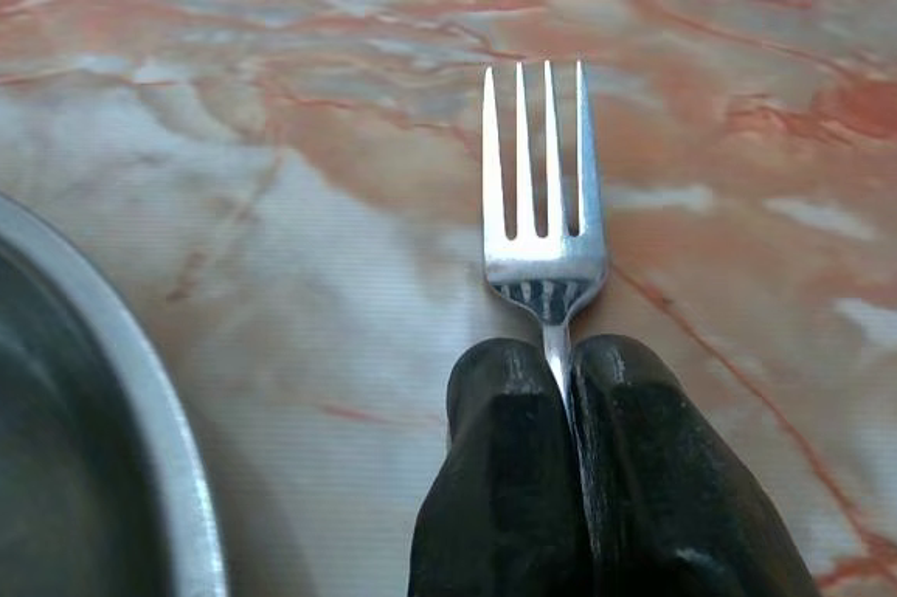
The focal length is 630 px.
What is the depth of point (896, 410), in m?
0.12
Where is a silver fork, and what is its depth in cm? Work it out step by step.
Pixel: (551, 272)
Endpoints: (485, 238), (603, 235)
Size in pixels = √((603 - 485)² + (238 - 235)²) = 118 px
Actual size ≈ 2.5 cm
Depth = focal length × actual size / size in pixels = 630 × 2.5 / 118 = 13.3 cm
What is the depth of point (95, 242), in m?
0.13
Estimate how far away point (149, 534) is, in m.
0.09
